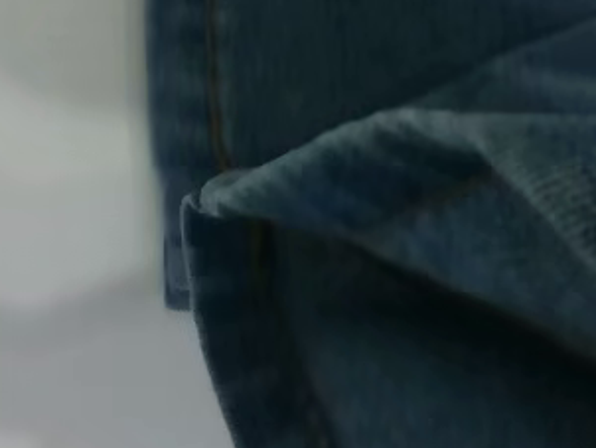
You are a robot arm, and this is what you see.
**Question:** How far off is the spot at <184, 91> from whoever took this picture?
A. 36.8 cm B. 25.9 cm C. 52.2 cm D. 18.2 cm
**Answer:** B. 25.9 cm

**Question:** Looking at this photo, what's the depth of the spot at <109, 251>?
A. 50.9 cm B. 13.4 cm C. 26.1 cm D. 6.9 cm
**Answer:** C. 26.1 cm

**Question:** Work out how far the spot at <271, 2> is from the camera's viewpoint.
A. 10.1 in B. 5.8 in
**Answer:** A. 10.1 in

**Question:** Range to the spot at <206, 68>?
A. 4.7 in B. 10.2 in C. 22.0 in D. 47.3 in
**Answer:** B. 10.2 in

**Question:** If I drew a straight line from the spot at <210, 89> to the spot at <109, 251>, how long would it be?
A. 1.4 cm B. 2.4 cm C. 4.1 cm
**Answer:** C. 4.1 cm

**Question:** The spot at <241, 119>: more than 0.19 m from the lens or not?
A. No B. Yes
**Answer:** B. Yes

